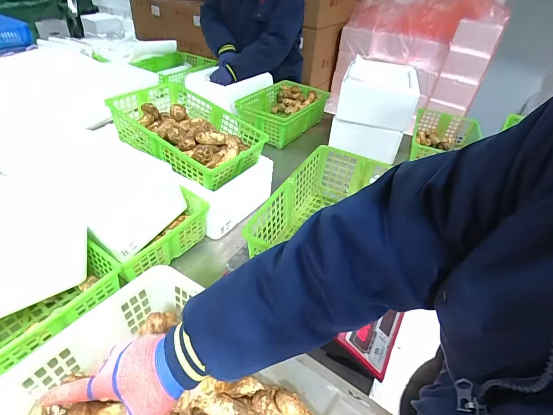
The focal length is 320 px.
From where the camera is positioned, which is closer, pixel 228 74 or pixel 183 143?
pixel 183 143

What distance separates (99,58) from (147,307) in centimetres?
138.1

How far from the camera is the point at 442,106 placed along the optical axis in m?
1.838

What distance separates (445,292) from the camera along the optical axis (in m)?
0.254

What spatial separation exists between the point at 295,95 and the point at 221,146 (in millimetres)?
564

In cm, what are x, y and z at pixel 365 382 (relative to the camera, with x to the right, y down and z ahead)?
(14.6, 28.8, 52.1)

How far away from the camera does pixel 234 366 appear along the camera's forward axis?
1.036 ft

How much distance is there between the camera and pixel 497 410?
0.185 metres

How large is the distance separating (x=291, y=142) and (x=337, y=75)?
126.2cm

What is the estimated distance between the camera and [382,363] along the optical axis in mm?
502

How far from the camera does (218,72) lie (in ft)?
4.226

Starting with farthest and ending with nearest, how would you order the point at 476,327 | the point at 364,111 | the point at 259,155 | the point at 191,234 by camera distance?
1. the point at 364,111
2. the point at 259,155
3. the point at 191,234
4. the point at 476,327

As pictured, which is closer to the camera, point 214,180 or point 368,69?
point 214,180

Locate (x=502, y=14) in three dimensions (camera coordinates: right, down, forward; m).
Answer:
(1.143, -0.979, 1.606)

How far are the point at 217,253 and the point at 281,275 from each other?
42.1cm

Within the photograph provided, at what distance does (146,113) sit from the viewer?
0.793m

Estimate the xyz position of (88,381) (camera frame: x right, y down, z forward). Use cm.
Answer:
(-19.7, 18.2, 33.2)

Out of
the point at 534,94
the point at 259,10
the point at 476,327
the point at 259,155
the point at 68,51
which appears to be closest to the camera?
the point at 476,327

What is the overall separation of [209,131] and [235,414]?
1.905 ft

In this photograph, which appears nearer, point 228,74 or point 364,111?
point 364,111

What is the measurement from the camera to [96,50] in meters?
1.400

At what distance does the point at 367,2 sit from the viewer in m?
1.939

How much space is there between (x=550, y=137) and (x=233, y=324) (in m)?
0.282
